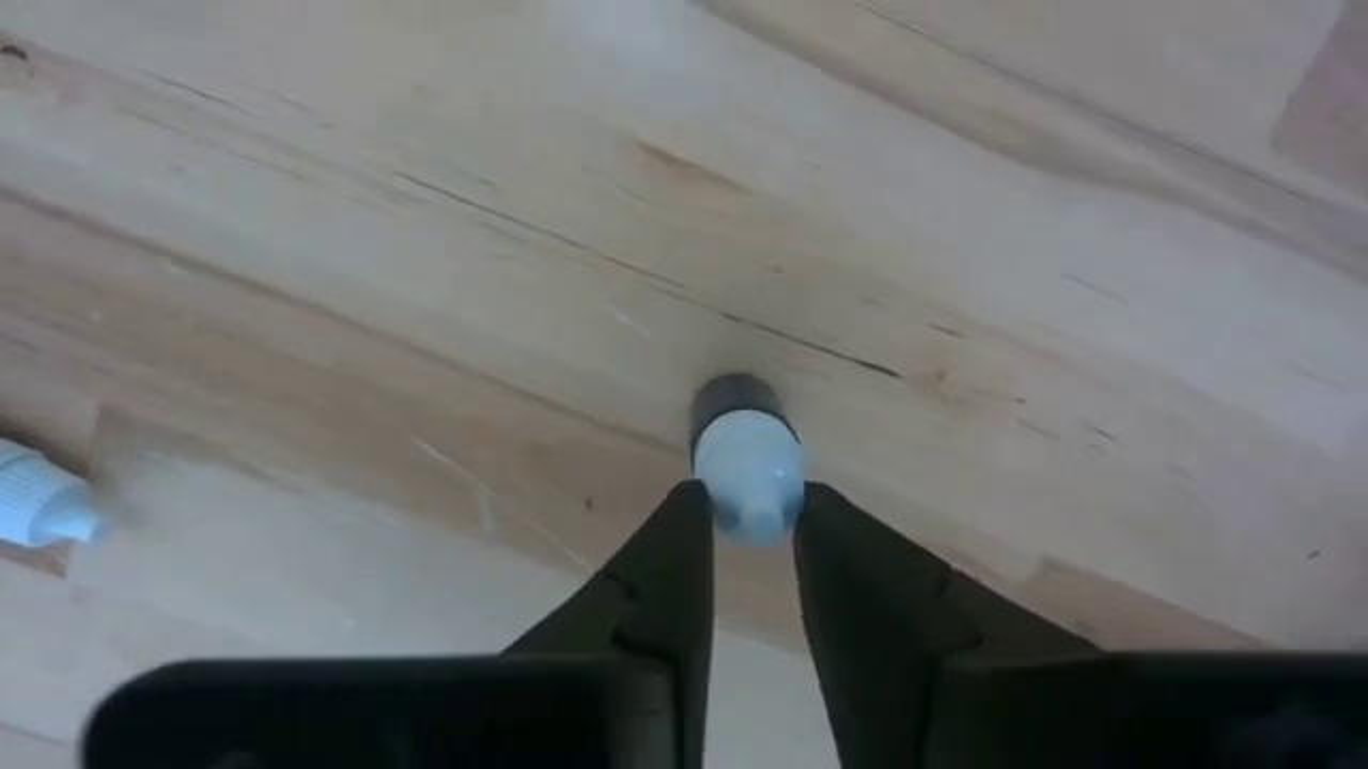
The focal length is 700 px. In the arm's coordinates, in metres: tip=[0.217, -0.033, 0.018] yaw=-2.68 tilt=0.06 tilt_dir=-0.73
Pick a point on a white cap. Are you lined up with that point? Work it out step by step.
White cap: at (50, 513)
Spot straight below the gripper: (753, 508)
Error right in the picture ≈ -0.132 m
Error up in the picture ≈ -0.012 m
Picture right, in the arm's axes = (cos(yaw), sin(yaw)) = (cos(-2.68), sin(-2.68)) = (-0.895, -0.445)
Picture up, in the arm's axes = (-sin(yaw), cos(yaw)) = (0.445, -0.895)
Move = error right × picture right + error up × picture up = -0.132 × (-0.895, -0.445) + (-0.012) × (0.445, -0.895) = (0.113, 0.069) m
Goal = tip + move = (0.217, -0.033) + (0.113, 0.069) = (0.330, 0.036) m
Distance to move = √(0.113² + 0.069²) = 0.132 m
Lined up (within 0.02 m)? 0.132 ≥ 0.02, so no
